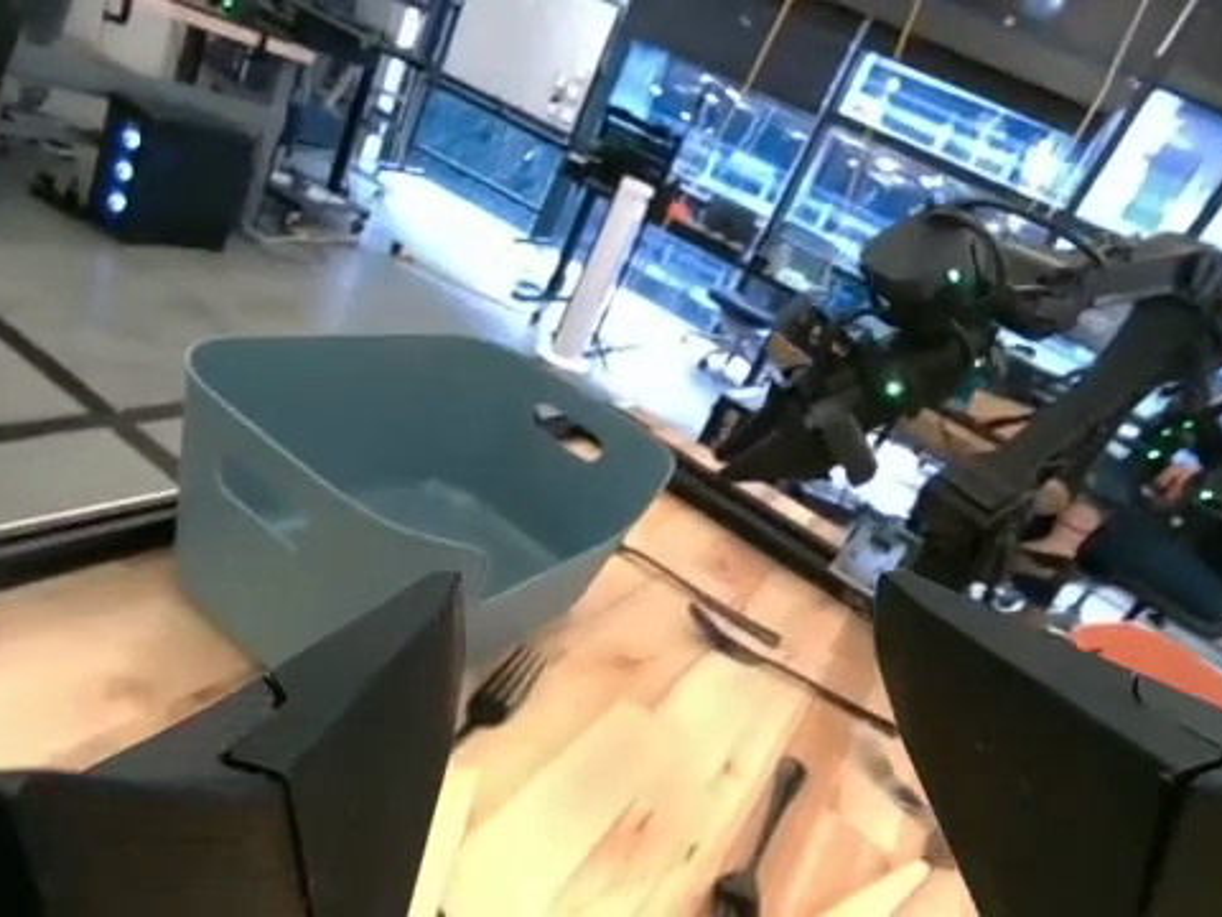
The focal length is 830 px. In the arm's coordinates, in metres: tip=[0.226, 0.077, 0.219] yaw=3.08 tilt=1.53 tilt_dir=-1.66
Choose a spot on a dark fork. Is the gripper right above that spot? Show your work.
Dark fork: at (500, 691)
Where the gripper would land: below the picture
Gap right in the picture ≈ 0.035 m
Gap up in the picture ≈ 0.264 m
Picture right, in the arm's axes = (cos(yaw), sin(yaw)) = (cos(3.08), sin(3.08)) = (-0.998, 0.062)
Picture up, in the arm's axes = (-sin(yaw), cos(yaw)) = (-0.062, -0.998)
Move = gap right × picture right + gap up × picture up = 0.035 × (-0.998, 0.062) + 0.264 × (-0.062, -0.998) = (-0.051, -0.261) m
Goal = tip + move = (0.226, 0.077) + (-0.051, -0.261) = (0.175, -0.184) m
Length of the move = √((-0.051)² + (-0.261)²) = 0.266 m
Lined up (within 0.02 m)? 0.266 ≥ 0.02, so no
